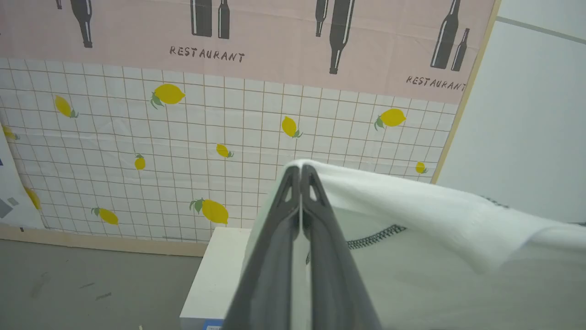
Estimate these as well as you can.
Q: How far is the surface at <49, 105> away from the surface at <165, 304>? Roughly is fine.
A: 625 millimeters
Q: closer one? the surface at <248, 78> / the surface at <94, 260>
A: the surface at <248, 78>
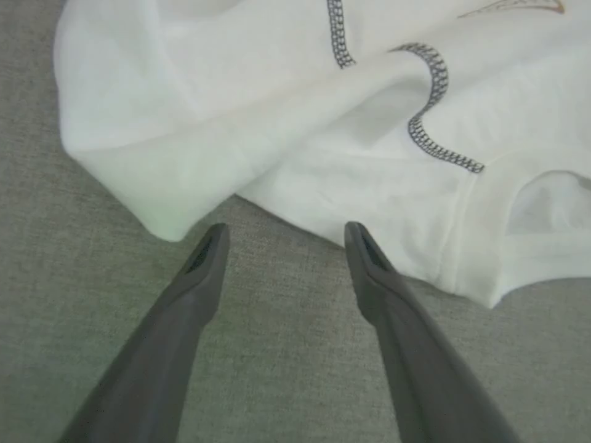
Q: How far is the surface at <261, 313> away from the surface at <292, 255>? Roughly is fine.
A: 26 millimeters
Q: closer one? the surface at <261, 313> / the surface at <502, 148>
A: the surface at <261, 313>
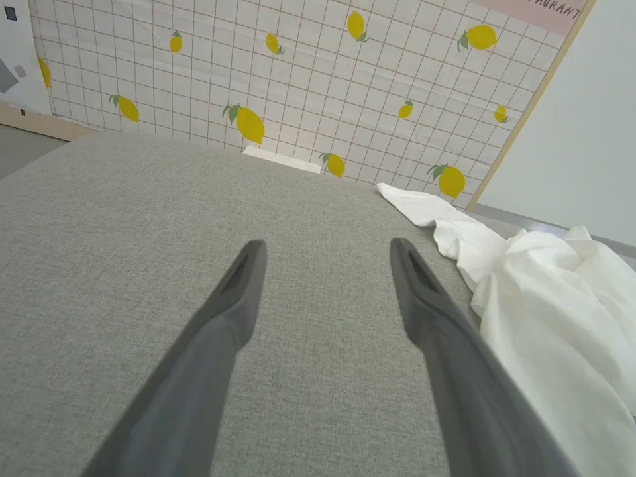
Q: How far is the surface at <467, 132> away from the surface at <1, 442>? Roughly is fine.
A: 964 millimeters
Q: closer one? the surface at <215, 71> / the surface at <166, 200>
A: the surface at <166, 200>
